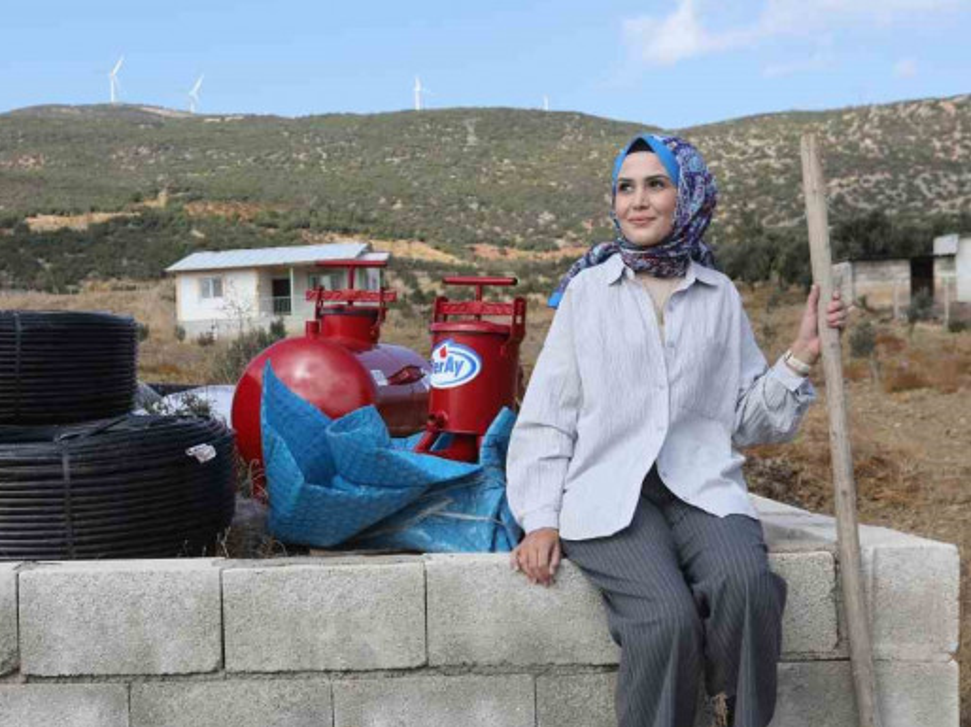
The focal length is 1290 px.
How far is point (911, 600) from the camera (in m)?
3.461
